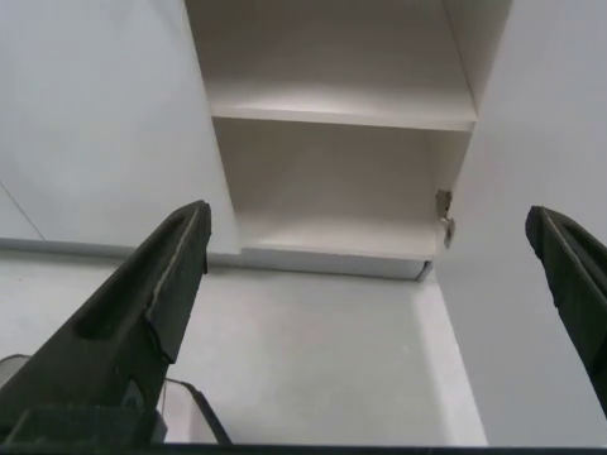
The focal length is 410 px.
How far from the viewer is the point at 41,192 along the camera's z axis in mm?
791

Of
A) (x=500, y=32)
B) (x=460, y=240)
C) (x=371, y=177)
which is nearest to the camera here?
(x=500, y=32)

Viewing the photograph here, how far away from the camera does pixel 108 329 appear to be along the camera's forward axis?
0.084 meters

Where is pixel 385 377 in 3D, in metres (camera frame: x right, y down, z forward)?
(0.148, 0.269, 0.730)

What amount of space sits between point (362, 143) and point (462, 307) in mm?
465

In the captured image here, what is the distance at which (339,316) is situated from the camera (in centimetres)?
81.4

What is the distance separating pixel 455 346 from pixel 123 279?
765mm

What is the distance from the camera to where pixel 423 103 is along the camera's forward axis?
605mm

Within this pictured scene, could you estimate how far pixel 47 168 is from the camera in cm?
73.6

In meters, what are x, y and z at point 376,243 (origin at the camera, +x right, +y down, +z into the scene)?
(0.142, 0.030, 0.787)

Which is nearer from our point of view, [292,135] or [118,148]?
[118,148]

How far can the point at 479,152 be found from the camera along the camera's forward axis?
0.551 m

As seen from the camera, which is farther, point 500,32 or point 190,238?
point 500,32

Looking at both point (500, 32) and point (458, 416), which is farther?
point (458, 416)

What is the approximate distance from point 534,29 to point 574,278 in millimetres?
406

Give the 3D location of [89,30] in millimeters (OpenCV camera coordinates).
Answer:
(-262, -243, 528)

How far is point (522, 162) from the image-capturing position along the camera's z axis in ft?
1.421

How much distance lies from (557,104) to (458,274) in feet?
1.116

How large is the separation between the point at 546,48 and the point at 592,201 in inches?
6.24

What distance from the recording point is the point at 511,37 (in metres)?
0.439

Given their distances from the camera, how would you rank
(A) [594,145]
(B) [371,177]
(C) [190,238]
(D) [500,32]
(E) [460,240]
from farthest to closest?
(B) [371,177]
(E) [460,240]
(D) [500,32]
(A) [594,145]
(C) [190,238]

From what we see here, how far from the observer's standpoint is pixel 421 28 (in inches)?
30.40

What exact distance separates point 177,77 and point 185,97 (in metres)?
0.030
